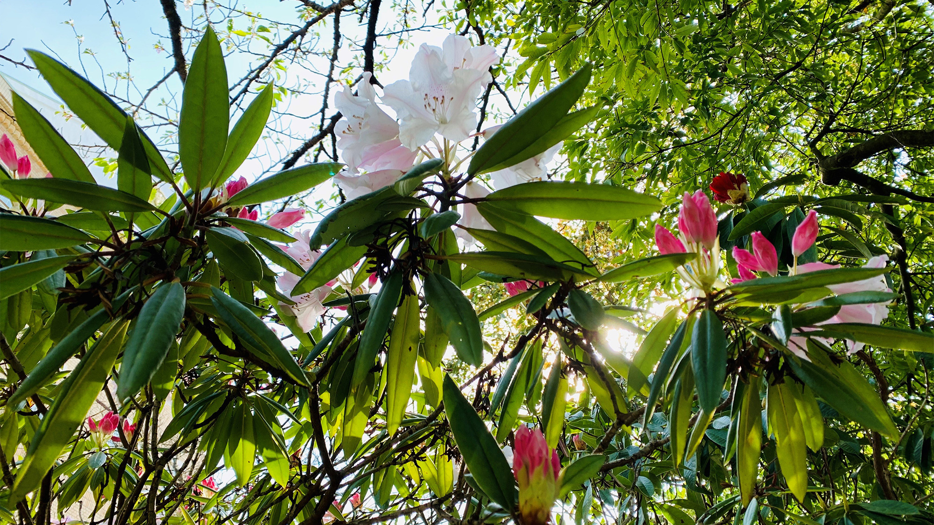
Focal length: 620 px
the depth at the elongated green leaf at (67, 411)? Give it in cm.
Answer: 35.5 centimetres.
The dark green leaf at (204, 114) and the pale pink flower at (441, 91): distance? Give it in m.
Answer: 0.154 metres.
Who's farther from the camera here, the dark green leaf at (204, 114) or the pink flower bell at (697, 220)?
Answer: The pink flower bell.
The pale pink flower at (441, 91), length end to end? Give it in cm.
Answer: 8.7 centimetres.
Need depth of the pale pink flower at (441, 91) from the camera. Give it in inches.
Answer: 17.0 inches.
